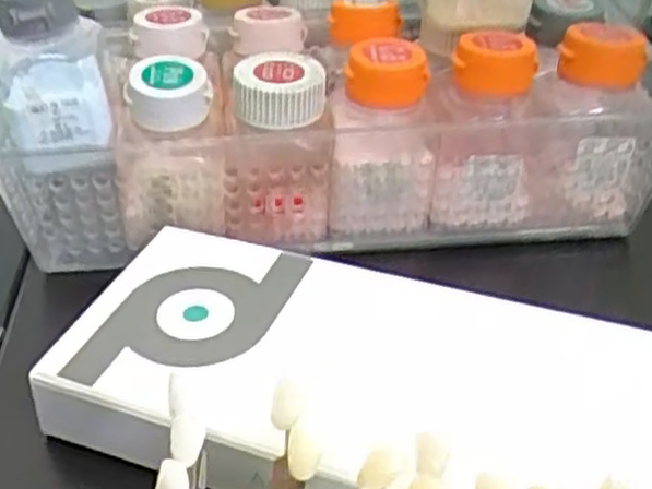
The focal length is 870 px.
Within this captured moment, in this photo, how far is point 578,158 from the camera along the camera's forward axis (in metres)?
0.336

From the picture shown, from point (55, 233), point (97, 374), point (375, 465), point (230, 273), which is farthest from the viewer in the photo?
point (55, 233)

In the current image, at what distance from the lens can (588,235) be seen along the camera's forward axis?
1.158ft

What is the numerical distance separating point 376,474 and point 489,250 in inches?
7.58

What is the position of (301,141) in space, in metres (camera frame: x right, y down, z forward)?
(-0.009, -0.038, 0.318)

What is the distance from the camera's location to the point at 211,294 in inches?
11.24

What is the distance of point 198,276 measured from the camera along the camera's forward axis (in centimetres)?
29.6

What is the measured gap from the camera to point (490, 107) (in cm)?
33.3

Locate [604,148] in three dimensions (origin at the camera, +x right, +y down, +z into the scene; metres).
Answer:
(0.104, -0.035, 0.335)

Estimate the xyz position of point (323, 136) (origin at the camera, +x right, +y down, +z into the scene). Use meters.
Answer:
(-0.001, -0.039, 0.321)

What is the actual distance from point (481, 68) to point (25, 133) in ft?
0.578

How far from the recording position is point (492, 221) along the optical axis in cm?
34.7

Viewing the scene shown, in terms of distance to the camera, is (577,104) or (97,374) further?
(577,104)

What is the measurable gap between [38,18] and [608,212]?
0.747ft

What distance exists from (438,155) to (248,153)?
75mm

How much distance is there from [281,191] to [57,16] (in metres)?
0.104

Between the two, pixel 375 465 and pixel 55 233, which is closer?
pixel 375 465

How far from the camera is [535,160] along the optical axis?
336 millimetres

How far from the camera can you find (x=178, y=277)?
0.971 feet

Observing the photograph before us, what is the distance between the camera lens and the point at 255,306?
281 millimetres

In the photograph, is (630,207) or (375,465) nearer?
(375,465)

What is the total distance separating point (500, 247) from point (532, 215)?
0.058ft

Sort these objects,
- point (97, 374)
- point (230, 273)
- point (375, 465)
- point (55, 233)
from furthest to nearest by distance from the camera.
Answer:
point (55, 233) → point (230, 273) → point (97, 374) → point (375, 465)
